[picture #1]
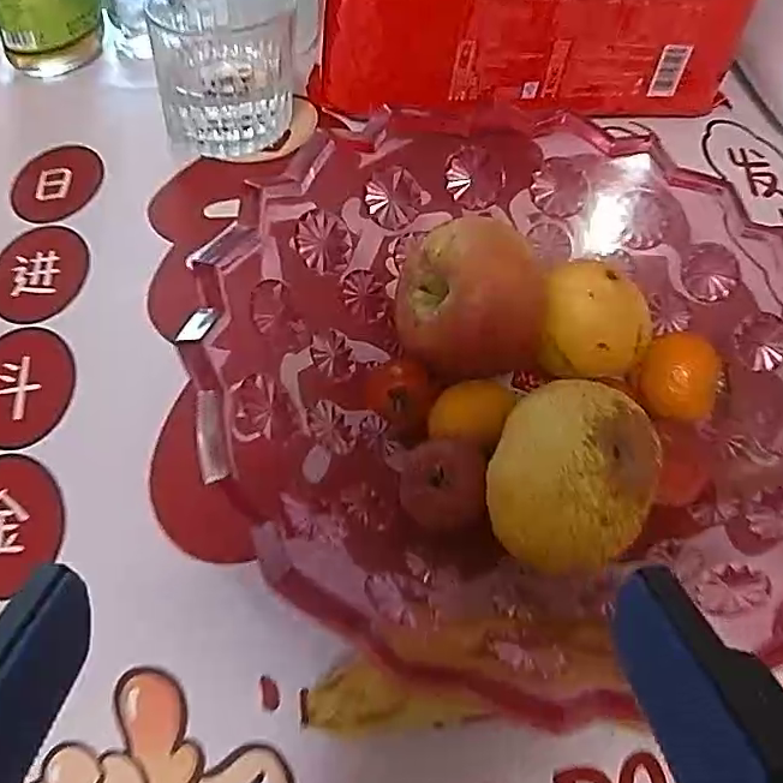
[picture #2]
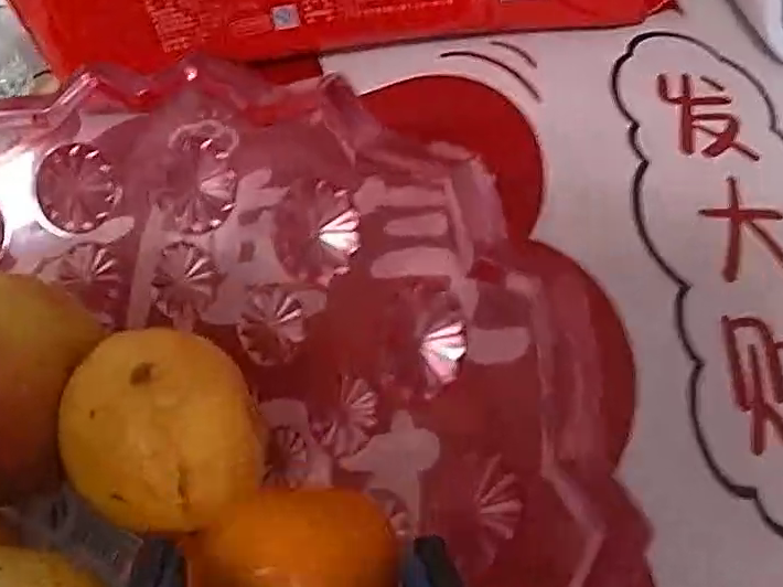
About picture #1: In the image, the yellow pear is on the right.
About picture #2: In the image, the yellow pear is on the left.
